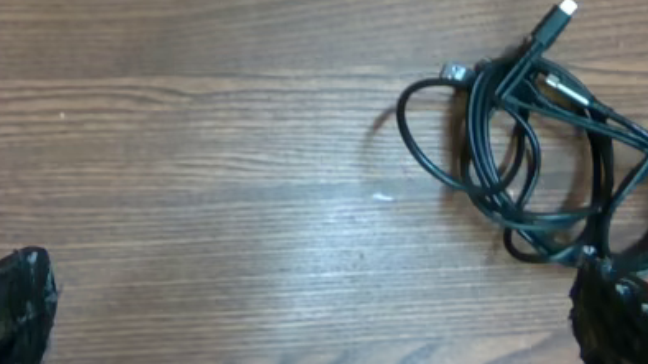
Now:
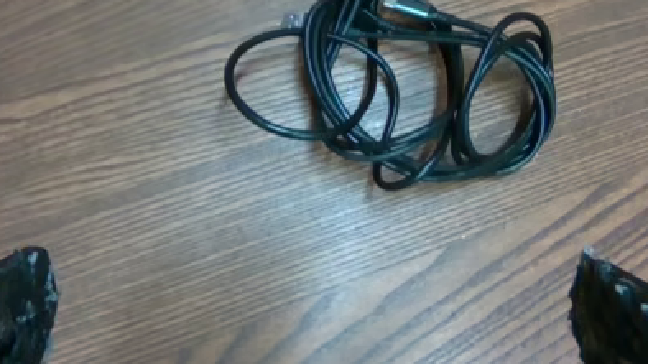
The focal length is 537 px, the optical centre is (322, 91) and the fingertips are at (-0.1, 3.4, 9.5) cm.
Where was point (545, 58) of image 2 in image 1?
out of view
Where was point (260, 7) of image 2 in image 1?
[424, 51]
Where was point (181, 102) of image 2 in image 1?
[333, 120]
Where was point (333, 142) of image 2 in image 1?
[479, 200]
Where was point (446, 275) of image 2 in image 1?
[549, 360]
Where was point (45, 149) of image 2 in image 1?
[201, 128]
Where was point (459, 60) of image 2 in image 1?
[610, 154]
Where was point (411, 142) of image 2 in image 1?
[554, 222]
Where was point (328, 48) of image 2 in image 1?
[489, 109]
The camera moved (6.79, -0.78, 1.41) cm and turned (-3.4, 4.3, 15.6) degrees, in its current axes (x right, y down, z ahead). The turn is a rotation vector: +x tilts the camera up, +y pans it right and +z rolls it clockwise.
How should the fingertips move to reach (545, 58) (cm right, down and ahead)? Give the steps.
In image 1: out of view, so can't triangulate
Estimated depth: about 31.3 cm
Right of the camera = (x - centre x) * depth / focal length = (545 - 322) * 31.3 / 537 = 13.0 cm
Down from the camera = (y - centre y) * depth / focal length = (58 - 91) * 31.3 / 537 = -1.9 cm
Offset = (right, down, depth) - fingertips = (13.0, -1.9, 31.3) - (-0.1, 3.4, 9.5) = (13.1, -5.3, 21.8) cm
Would the fingertips close on that exact spot? no
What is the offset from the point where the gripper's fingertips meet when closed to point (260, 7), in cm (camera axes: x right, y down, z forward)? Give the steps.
In image 1: (424, 51)
Lens distortion: small
Corrected for the turn = (424, 51) rotated by (3.4, -4.3, -15.6) degrees = (365, -1)
Disparity in x = 365 - 260 = 105 px
Pixels from centre = 365 - 322 = 43 px
Depth = (focal length * move right - pixels from centre * move ahead) / disparity = (537 * 6.79 - 43 * 1.41) / 105 = (3646.23 - 60.63) / 105 = 3585.6 / 105 = 34.1 cm
Right of the camera = (x - centre x) * depth / focal length = (260 - 322) * 34.1 / 537 = -3.9 cm
Down from the camera = (y - centre y) * depth / focal length = (7 - 91) * 34.1 / 537 = -5.3 cm
Offset = (right, down, depth) - fingertips = (-3.9, -5.3, 34.1) - (-0.1, 3.4, 9.5) = (-3.8, -8.7, 24.6) cm
Would the fingertips close on that exact spot? no
